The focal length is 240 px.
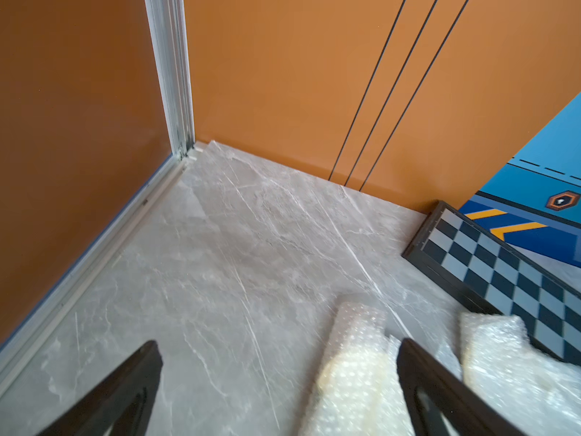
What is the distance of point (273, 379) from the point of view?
292 millimetres

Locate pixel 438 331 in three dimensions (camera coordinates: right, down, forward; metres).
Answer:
(0.217, 0.157, 0.371)

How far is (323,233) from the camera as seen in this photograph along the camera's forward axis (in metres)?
0.435

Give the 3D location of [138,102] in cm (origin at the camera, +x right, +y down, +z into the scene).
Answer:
(-23.5, -16.7, 36.5)

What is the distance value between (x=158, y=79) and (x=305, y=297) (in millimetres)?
408

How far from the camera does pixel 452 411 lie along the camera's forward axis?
7.2 cm

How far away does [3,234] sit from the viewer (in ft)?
0.756

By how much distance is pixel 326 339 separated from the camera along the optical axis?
33.2cm

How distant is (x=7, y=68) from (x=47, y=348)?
267 millimetres

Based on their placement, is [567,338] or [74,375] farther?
[567,338]

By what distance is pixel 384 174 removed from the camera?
0.517 m

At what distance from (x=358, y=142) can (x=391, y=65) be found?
0.134 metres

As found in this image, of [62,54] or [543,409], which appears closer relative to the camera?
[62,54]

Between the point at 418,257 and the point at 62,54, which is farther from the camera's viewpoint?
the point at 418,257

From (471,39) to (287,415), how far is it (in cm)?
50.7

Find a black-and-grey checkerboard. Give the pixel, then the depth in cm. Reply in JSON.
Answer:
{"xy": [505, 264], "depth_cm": 43.1}

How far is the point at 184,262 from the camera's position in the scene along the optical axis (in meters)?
0.352

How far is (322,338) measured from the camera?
0.331 meters
